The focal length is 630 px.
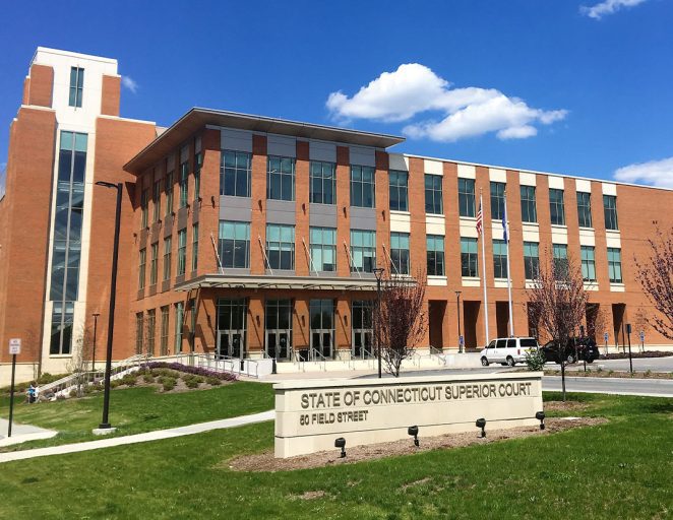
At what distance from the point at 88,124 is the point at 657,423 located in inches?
2353

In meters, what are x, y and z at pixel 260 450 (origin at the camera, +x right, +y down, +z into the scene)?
(-1.70, 4.27, 14.16)

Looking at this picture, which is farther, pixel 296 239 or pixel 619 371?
pixel 296 239

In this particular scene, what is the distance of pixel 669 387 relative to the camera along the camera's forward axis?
24.0 m

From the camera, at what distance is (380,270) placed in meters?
30.2

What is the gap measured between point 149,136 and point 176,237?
16279 millimetres

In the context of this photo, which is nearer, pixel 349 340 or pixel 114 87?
pixel 349 340

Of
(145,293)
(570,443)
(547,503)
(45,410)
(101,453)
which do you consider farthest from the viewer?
(145,293)

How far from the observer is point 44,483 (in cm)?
1200

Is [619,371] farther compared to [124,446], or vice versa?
[619,371]

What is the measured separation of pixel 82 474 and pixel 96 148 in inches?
2133

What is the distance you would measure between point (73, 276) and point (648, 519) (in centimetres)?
5912

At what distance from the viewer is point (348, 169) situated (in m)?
53.6

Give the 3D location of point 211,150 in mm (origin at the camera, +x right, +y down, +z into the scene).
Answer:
(-9550, -8380, 48438)

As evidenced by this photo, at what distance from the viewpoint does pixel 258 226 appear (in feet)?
161

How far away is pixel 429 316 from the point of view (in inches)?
2267

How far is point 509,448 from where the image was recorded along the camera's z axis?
1134 centimetres

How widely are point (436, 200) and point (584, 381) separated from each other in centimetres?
3155

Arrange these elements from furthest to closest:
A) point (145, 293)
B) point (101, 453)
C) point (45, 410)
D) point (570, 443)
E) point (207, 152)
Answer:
1. point (145, 293)
2. point (207, 152)
3. point (45, 410)
4. point (101, 453)
5. point (570, 443)

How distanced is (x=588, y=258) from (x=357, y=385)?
184 ft

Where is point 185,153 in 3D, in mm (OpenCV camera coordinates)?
(-12637, -8893, 52875)

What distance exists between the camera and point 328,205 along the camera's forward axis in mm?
52219

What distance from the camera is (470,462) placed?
10.2 m
